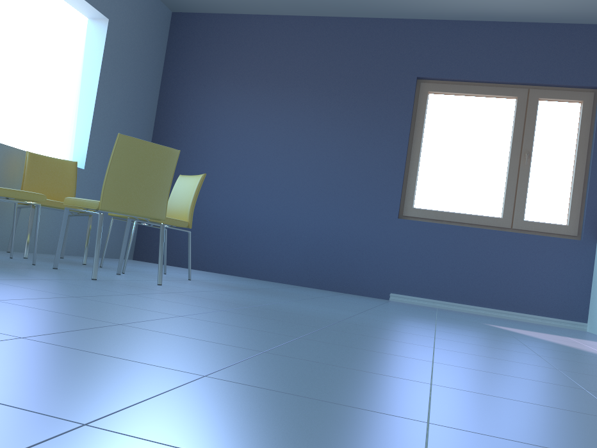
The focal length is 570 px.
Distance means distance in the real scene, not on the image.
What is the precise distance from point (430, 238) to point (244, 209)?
1713 millimetres

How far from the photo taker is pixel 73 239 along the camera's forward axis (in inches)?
181

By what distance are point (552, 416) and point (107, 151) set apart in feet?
14.7

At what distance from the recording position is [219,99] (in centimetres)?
547

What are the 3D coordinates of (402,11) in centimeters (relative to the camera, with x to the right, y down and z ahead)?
(91, -185, 497)

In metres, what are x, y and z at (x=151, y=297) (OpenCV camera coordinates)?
(-0.58, 0.29, 2.22)

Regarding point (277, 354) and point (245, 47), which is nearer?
point (277, 354)

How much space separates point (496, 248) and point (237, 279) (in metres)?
2.16

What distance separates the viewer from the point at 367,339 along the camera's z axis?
6.20ft

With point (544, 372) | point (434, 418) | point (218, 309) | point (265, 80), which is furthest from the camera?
point (265, 80)

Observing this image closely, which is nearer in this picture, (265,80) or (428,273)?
(428,273)

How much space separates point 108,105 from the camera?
15.9ft

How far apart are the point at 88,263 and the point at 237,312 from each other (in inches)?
82.6

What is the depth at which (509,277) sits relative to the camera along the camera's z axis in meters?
4.69

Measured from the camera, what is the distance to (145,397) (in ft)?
2.66

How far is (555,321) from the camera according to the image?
15.0 ft

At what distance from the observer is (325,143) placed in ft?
17.0

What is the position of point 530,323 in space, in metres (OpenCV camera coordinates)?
(1.84, 0.79, 4.50)

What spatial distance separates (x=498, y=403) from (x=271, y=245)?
4118 millimetres

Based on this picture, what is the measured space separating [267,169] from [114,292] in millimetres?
3202

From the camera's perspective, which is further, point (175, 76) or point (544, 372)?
point (175, 76)

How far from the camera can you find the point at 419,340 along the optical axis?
210cm

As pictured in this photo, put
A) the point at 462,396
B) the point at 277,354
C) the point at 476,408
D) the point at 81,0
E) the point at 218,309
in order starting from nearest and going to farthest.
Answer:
the point at 476,408 → the point at 462,396 → the point at 277,354 → the point at 218,309 → the point at 81,0
